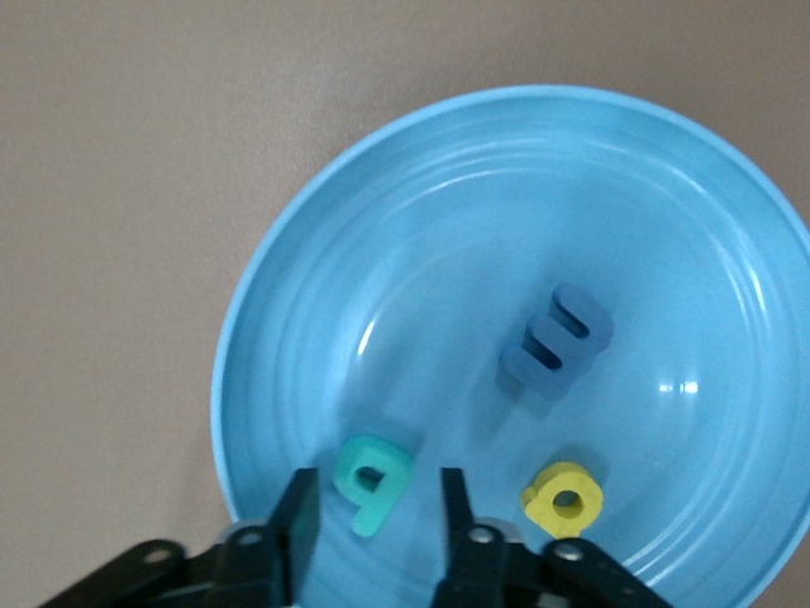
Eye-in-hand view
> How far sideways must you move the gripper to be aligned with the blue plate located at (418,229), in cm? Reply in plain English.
The TCP must translate sideways to align with the blue plate located at (418,229), by 1.3 centimetres right.
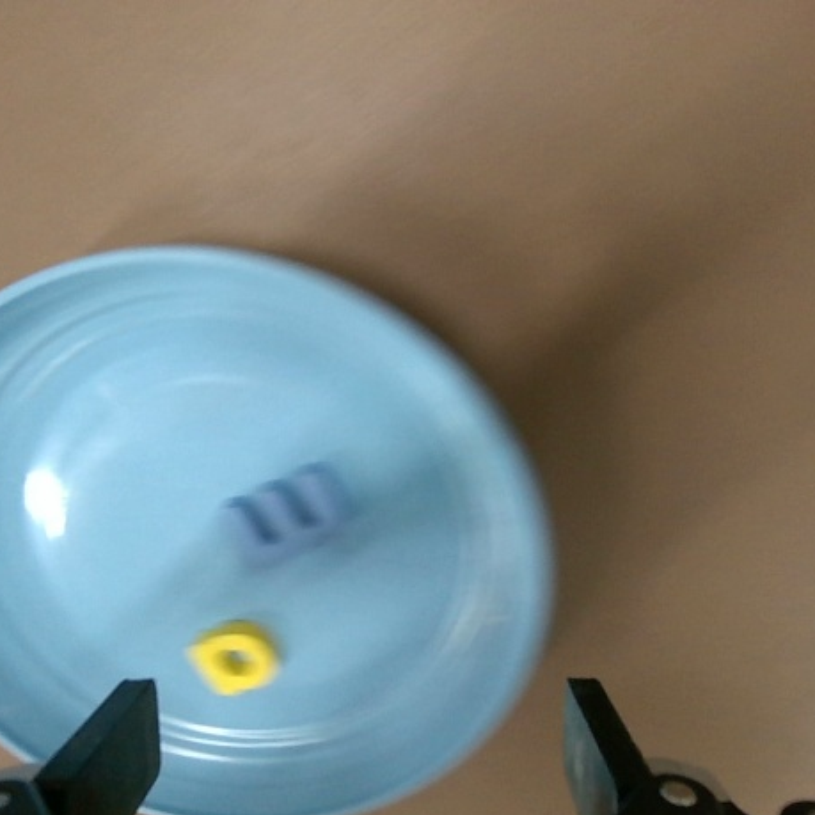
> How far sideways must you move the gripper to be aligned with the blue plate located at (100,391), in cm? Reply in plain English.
The TCP must translate sideways to align with the blue plate located at (100,391), by 8.0 centimetres left.
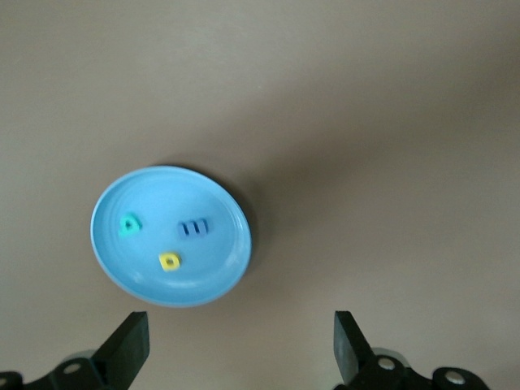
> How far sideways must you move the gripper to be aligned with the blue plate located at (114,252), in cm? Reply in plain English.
The TCP must translate sideways to align with the blue plate located at (114,252), by 18.3 centimetres left.
